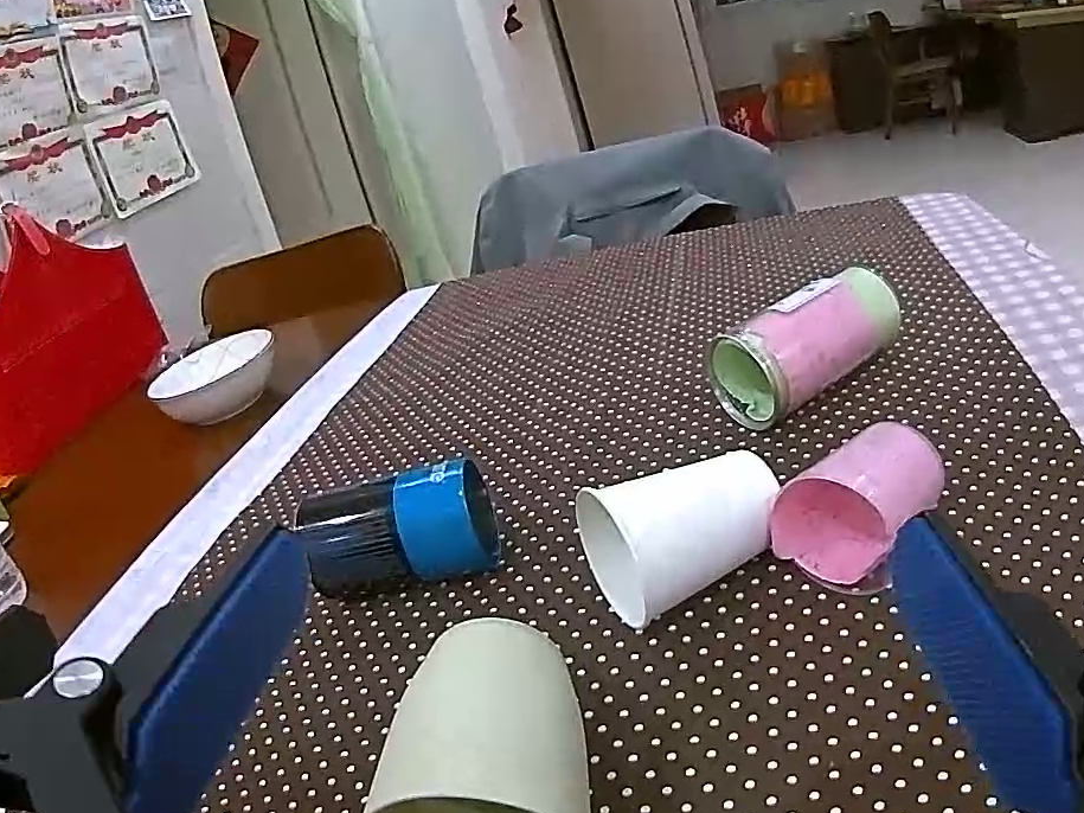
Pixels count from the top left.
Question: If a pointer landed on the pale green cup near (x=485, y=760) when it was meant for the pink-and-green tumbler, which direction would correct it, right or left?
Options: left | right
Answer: right

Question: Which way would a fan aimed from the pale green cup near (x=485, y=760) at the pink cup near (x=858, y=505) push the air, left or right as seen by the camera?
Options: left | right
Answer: right

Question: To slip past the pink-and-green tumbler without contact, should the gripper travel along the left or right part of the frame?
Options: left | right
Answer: left

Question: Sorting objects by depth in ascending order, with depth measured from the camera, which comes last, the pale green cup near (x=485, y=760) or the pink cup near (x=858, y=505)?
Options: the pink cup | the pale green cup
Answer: the pink cup

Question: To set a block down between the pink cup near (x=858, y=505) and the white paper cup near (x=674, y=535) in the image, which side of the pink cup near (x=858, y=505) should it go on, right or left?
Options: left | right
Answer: left

